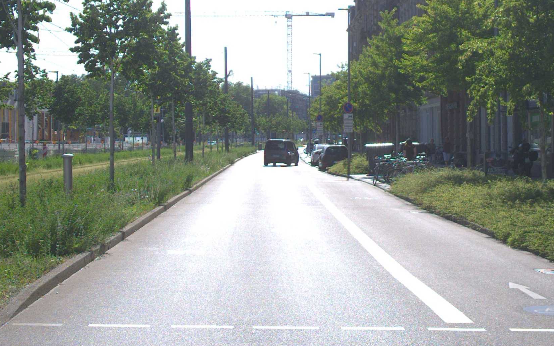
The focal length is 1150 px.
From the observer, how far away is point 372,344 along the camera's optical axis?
8.93 meters

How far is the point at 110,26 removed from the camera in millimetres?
26043

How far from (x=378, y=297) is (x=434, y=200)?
16858mm

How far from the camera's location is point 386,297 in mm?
11815

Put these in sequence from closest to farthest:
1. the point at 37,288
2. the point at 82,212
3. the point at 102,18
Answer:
1. the point at 37,288
2. the point at 82,212
3. the point at 102,18

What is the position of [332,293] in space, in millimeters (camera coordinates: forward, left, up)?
(12052, -578, -1251)

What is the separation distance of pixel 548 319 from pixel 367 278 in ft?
10.9

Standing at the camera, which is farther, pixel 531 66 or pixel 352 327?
pixel 531 66

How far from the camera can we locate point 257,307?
35.5 feet

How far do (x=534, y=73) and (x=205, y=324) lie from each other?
17937 mm

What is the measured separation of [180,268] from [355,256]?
295cm

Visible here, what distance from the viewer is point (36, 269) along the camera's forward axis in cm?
1238

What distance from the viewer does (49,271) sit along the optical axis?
41.2ft

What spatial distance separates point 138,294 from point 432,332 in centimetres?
344

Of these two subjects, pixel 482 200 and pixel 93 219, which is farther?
pixel 482 200

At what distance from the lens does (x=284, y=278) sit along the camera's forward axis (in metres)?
13.3

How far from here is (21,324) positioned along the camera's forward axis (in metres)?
9.63

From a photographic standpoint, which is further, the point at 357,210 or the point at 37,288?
the point at 357,210

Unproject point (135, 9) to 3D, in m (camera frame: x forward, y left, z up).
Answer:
(25.81, 3.17, 3.66)

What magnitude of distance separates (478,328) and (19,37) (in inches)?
374

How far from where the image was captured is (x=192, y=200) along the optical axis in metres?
29.4

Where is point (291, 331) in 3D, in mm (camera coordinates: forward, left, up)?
(9535, -122, -1302)

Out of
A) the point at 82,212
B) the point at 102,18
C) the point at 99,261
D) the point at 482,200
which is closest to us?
the point at 99,261
